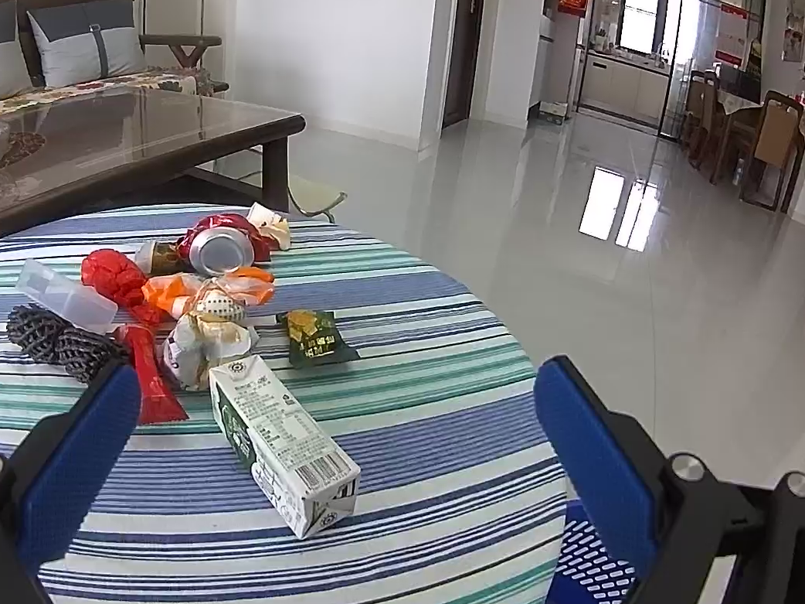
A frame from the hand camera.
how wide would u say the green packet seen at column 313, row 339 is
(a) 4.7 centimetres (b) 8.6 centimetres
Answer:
(a)
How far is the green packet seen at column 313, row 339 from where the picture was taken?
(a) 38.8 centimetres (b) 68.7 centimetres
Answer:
(a)
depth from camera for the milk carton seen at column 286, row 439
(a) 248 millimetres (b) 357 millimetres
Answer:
(a)
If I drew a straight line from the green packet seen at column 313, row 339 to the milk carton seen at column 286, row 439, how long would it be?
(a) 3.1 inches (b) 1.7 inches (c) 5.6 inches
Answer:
(c)
